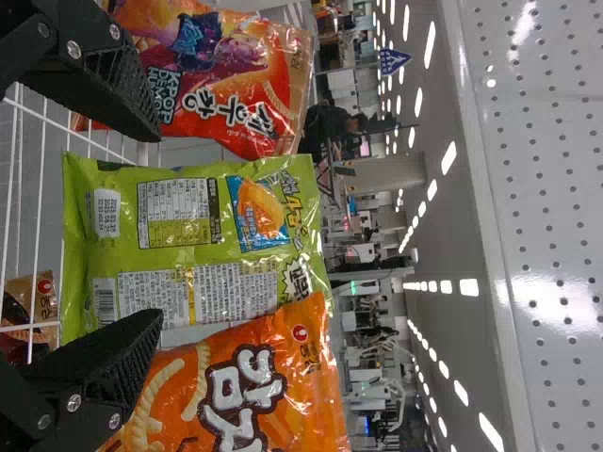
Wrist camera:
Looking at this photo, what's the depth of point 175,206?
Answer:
about 12.0 in
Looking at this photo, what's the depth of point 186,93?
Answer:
about 13.7 in
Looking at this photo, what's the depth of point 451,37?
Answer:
about 14.6 in
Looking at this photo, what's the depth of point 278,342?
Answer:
about 12.4 in
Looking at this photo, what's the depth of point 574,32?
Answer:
about 13.7 in
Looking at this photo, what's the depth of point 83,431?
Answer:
about 3.8 in
